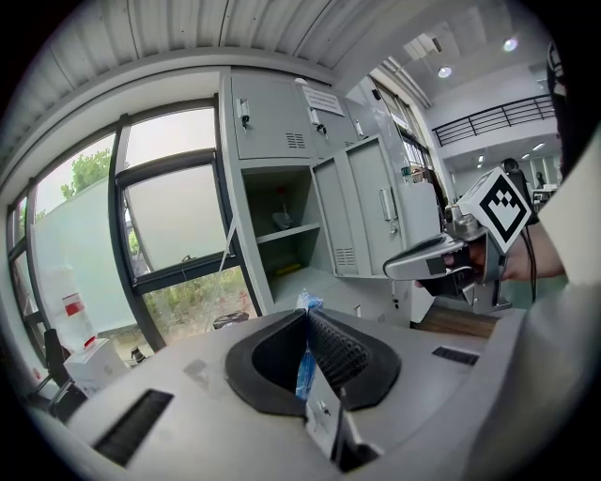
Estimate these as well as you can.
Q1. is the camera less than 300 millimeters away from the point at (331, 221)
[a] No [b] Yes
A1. a

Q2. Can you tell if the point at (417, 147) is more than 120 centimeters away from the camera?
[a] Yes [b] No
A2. a

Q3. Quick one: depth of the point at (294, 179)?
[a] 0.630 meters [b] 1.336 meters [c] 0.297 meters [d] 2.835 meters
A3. a

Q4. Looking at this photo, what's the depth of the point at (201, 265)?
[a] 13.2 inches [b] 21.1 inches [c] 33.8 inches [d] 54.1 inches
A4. c

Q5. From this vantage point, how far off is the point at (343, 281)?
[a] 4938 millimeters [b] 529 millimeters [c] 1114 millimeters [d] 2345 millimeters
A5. b

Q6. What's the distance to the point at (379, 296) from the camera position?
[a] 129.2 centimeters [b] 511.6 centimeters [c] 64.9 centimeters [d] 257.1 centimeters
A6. c

